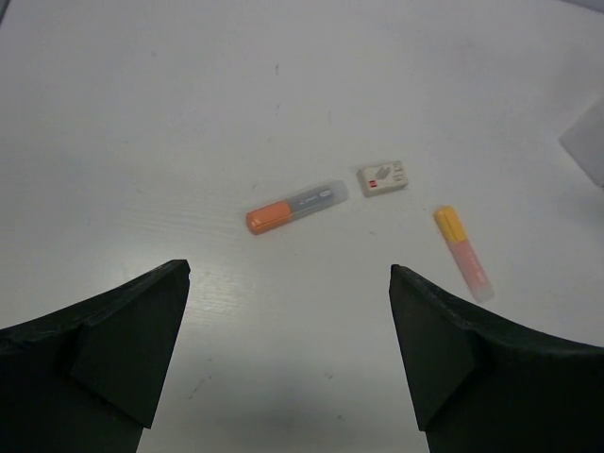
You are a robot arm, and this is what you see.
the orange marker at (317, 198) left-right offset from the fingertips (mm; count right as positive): 21
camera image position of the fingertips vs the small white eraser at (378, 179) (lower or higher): lower
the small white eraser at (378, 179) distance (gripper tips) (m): 0.30
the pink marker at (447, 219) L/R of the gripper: right
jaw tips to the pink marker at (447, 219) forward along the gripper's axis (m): 0.20
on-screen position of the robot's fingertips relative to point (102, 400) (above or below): above
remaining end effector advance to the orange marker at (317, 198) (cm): 20
